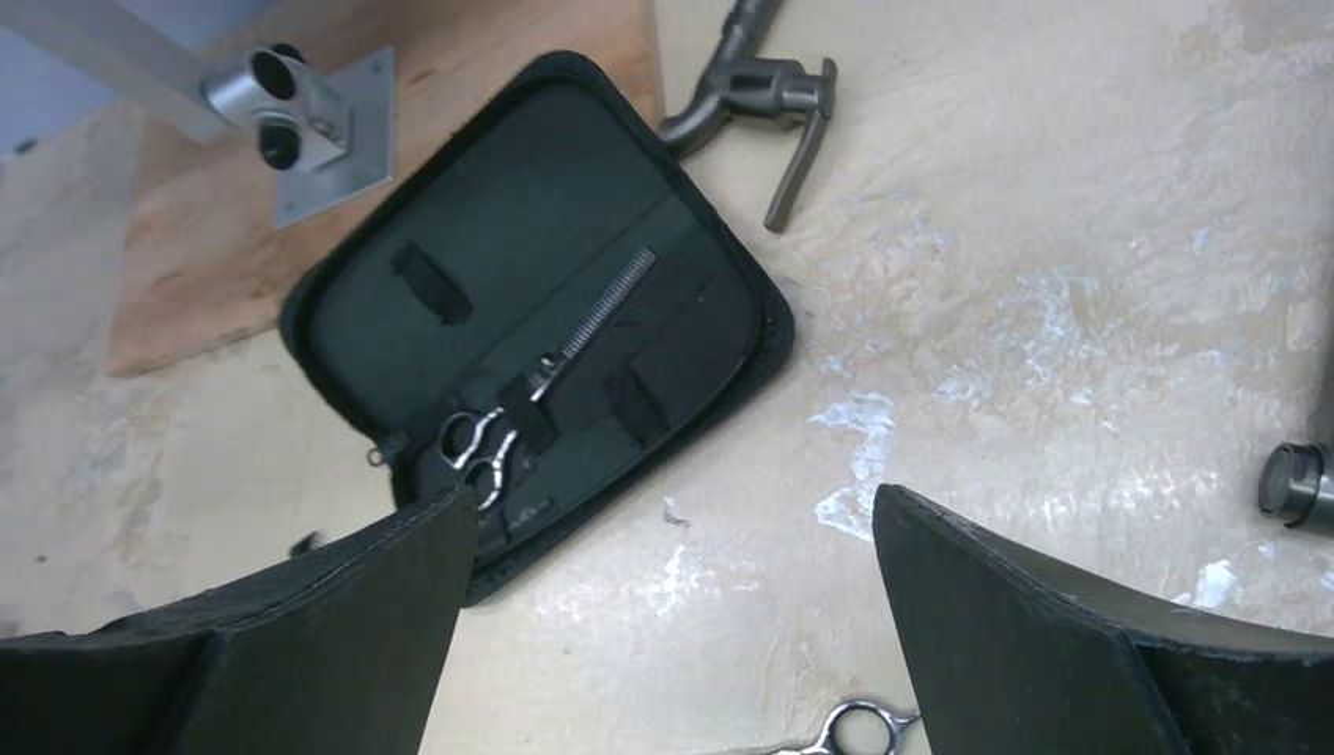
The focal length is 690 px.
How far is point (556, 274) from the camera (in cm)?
33.3
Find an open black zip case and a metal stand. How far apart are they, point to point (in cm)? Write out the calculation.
Open black zip case: pixel (472, 266), depth ≈ 33.2 cm
Metal stand: pixel (299, 101), depth ≈ 38.8 cm
Difference across the image ≈ 15.7 cm
Depth difference = 38.8 − 33.2 = 5.6 cm
Total distance = √(difference across the image² + depth difference²) = √(15.7² + 5.6²) = 16.7 cm
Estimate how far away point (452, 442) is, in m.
0.341
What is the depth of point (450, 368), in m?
0.346
